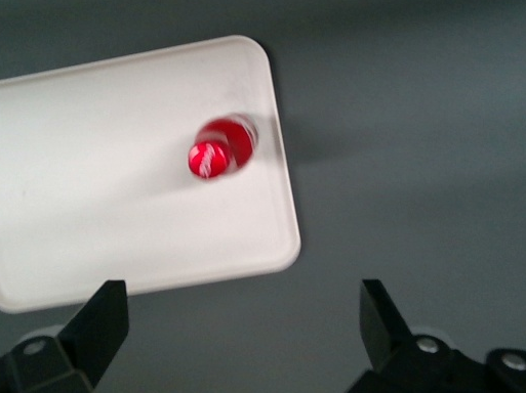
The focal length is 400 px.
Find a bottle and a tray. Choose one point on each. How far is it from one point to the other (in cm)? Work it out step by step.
Bottle: pixel (226, 141), depth ≈ 28.0 cm
Tray: pixel (80, 194), depth ≈ 44.9 cm
Difference in the image plane ≈ 19.1 cm
Depth difference = 44.9 - 28.0 = 16.9 cm
Straight-line distance = √(difference in the image plane² + depth difference²) = √(19.1² + 16.9²) = 25.5 cm
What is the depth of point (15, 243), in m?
0.457
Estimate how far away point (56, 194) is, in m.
0.449
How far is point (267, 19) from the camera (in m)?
0.424
